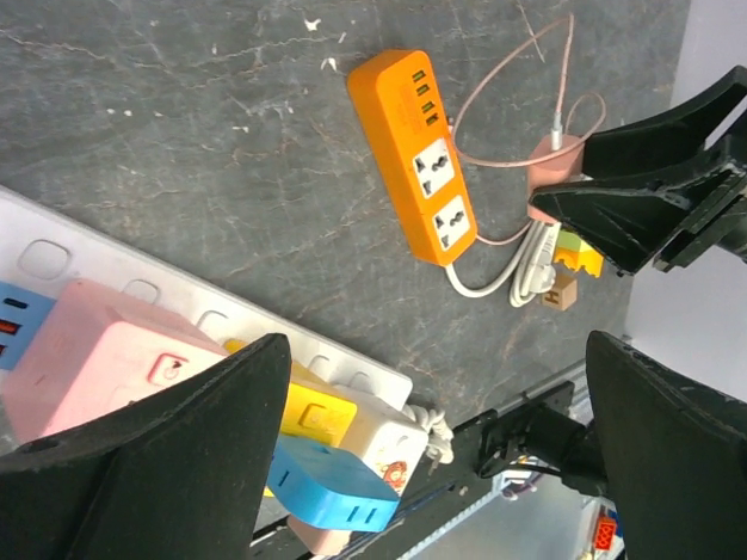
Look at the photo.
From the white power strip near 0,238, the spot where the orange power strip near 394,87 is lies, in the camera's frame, 14 cm right, 10 cm up and 12 cm forward.
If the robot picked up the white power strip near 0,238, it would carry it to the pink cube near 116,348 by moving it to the right in the frame.
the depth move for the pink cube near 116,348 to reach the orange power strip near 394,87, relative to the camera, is farther
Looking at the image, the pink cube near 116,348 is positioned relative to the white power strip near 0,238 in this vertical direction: down.
